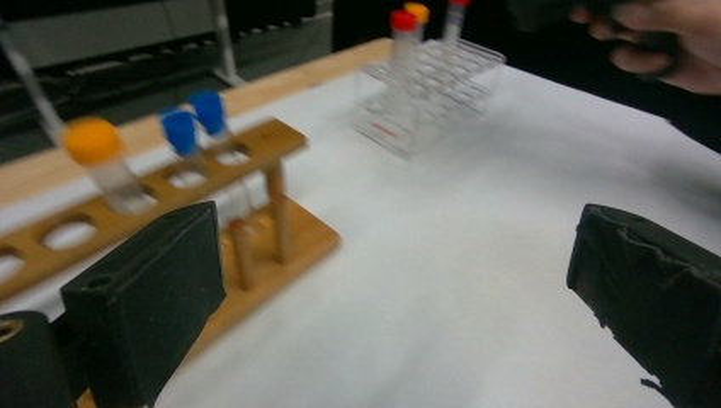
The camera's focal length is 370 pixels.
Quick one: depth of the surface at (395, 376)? 216 mm
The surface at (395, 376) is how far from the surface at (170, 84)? 1905 mm
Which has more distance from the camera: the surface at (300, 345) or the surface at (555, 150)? the surface at (555, 150)
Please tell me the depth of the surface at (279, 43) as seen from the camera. 2248 mm
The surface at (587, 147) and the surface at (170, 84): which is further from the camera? the surface at (170, 84)
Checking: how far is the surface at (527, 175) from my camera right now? 371 mm
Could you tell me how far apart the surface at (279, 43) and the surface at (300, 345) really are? 2334 mm
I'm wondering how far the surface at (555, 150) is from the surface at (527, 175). 69 mm
